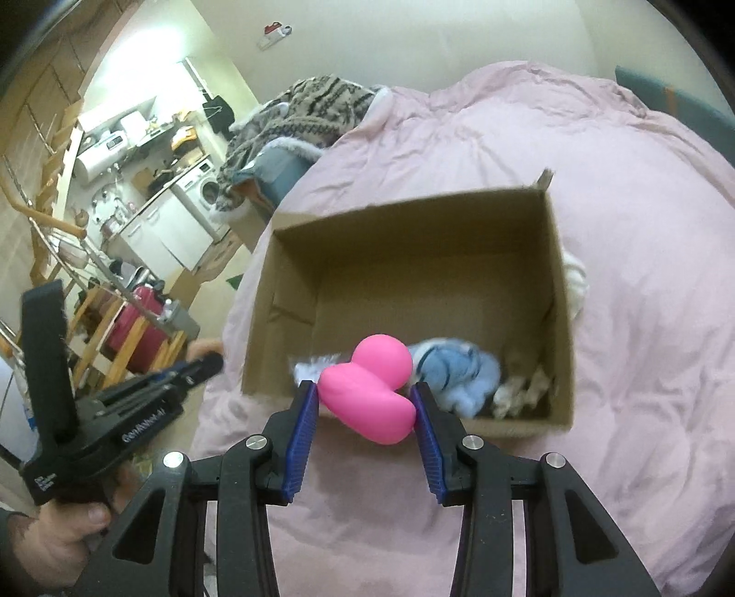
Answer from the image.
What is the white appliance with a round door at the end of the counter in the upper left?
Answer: It is a front-loading washing machine.
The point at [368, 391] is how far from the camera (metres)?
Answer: 0.10 m
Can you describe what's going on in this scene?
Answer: A gripper with two blue-tipped fingers is holding a smooth, rounded pink object in front of an open cardboard box on a bed. The box has a few soft-looking items inside, and a hand is holding a black device at the left. A wooden staircase and a kitchen area can be seen in the background.
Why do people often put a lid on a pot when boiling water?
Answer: A lid traps heat and steam, so the water boils faster.
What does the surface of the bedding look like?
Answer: Soft and wrinkled
